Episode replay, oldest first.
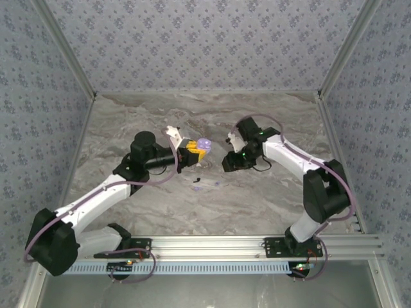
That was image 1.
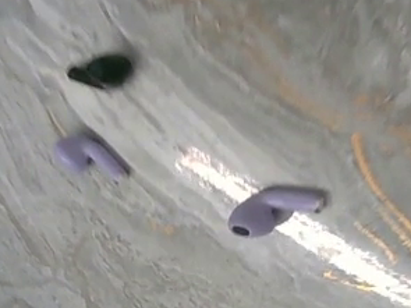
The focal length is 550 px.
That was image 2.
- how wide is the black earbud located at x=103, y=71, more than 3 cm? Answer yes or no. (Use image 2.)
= No
